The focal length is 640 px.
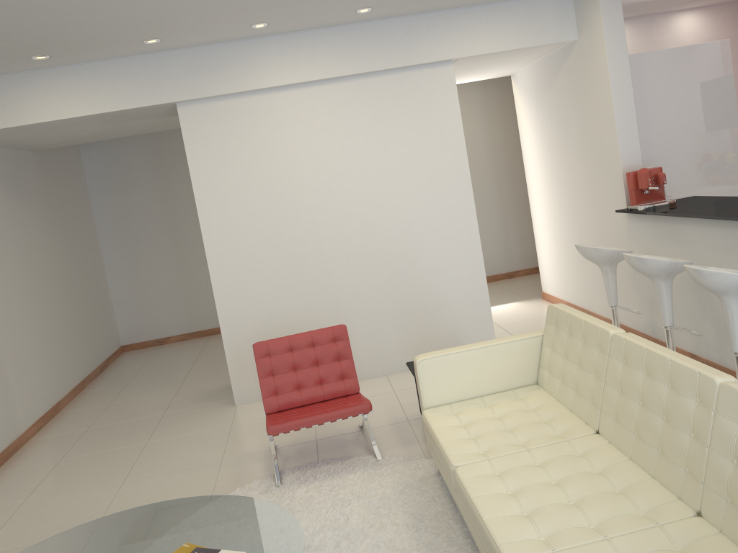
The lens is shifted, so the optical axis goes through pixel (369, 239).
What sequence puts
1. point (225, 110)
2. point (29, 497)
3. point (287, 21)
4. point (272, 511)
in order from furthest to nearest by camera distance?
point (225, 110) > point (287, 21) > point (29, 497) > point (272, 511)

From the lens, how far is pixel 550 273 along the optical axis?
752 centimetres

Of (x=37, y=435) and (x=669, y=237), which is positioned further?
(x=37, y=435)

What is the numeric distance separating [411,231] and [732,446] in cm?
388

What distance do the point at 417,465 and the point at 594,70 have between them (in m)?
3.73

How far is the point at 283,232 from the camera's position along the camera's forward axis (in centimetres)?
575

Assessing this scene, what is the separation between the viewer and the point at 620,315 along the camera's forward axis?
5965 mm

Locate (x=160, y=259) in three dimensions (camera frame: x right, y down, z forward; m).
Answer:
(-2.94, 0.29, 9.00)

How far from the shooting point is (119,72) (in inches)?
213

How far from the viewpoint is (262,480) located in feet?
13.7

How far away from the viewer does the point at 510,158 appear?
9.45 m

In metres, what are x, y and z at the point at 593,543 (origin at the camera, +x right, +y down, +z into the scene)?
(0.79, 1.08, 2.25)

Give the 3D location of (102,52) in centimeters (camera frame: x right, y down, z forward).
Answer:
(-214, -150, 513)

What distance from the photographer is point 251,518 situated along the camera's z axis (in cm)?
291

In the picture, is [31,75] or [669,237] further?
[31,75]

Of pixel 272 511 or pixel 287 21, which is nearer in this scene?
pixel 272 511

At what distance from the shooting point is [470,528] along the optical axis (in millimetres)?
2847

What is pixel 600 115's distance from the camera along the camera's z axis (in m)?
5.66

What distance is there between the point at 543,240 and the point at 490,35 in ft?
9.14

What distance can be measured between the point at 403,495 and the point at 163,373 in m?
4.58

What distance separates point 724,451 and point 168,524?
2385 millimetres

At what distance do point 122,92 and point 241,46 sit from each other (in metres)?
1.07

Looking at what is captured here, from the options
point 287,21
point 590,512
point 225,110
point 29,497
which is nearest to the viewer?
point 590,512
